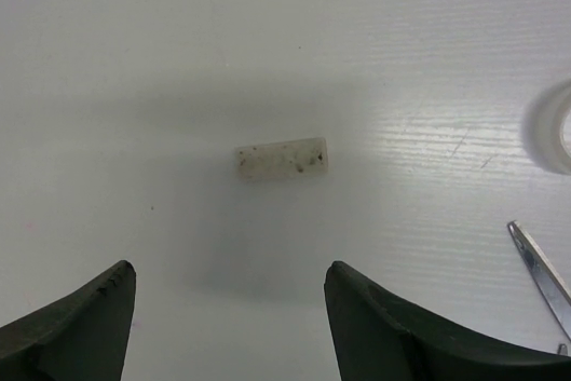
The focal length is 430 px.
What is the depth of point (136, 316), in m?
0.302
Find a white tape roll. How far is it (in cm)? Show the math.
Pixel: (549, 119)
Endpoints: (553, 92), (553, 171)
Span in the image = 171 - 92 = 79 px
True span ≈ 4.1 cm
Distance = focal length × true span / span in the image = 430 × 4.1 / 79 = 22.3 cm
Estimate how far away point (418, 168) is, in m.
0.241
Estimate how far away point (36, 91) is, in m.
0.292
